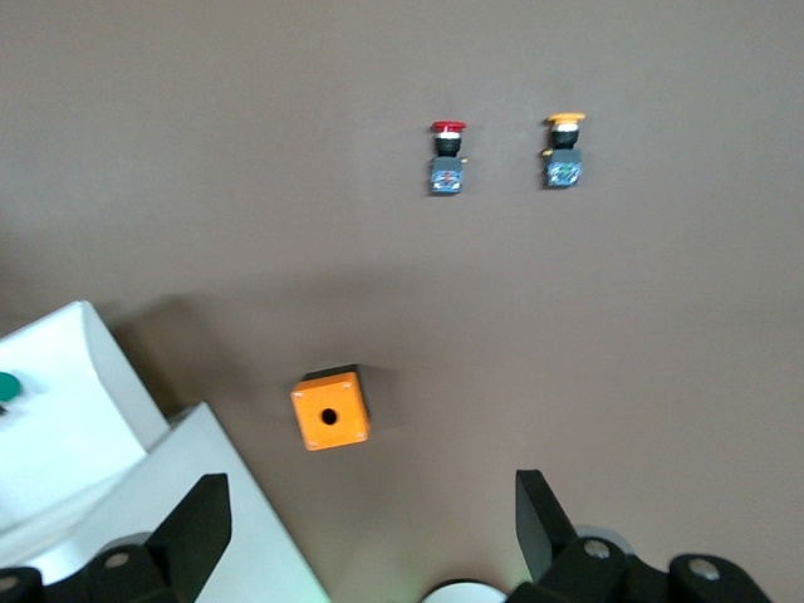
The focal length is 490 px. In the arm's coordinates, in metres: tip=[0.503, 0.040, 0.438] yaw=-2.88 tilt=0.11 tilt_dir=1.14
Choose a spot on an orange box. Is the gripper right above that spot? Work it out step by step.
Orange box: pixel (328, 398)
Going straight down, the gripper lands at: (417, 280)
Gap right in the picture ~ -0.103 m
Gap up in the picture ~ -0.130 m
Picture right, in the arm's axes = (cos(yaw), sin(yaw)) = (cos(-2.88), sin(-2.88)) = (-0.966, -0.259)
Picture up, in the arm's axes = (-sin(yaw), cos(yaw)) = (0.259, -0.966)
Move = gap right * picture right + gap up * picture up = -0.103 * (-0.966, -0.259) + (-0.130) * (0.259, -0.966) = (0.066, 0.152) m
Goal = tip + move = (0.503, 0.040) + (0.066, 0.152) = (0.569, 0.192) m
Length of the move = sqrt(0.066**2 + 0.152**2) = 0.166 m
Lined up (within 0.02 m)? 0.166 >= 0.02, so no
